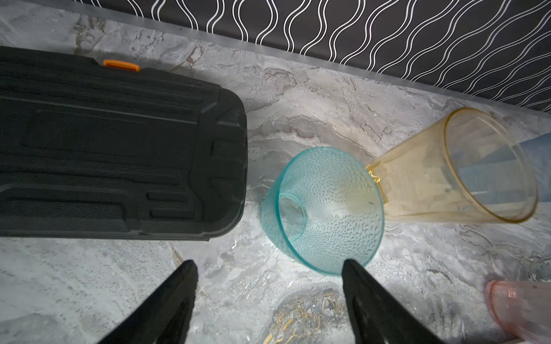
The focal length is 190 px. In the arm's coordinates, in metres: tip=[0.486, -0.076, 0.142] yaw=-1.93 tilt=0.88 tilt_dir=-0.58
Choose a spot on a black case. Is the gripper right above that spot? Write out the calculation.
Black case: at (123, 147)
Spot straight below the gripper: (242, 257)
Offset right in the picture ≈ -0.107 m
Offset up in the picture ≈ 0.080 m
Picture right, in the arm's axes = (cos(yaw), sin(yaw)) = (cos(-1.93), sin(-1.93)) = (-0.352, -0.936)
Picture up, in the arm's axes = (-sin(yaw), cos(yaw)) = (0.936, -0.352)
Move = offset right · picture right + offset up · picture up = -0.107 · (-0.352, -0.936) + 0.080 · (0.936, -0.352) = (0.113, 0.072) m
New position = tip + move = (0.486, -0.076) + (0.113, 0.072) = (0.599, -0.004) m
Distance to move = √(0.113² + 0.072²) = 0.134 m
Lined up (within 0.02 m)? 0.134 ≥ 0.02, so no
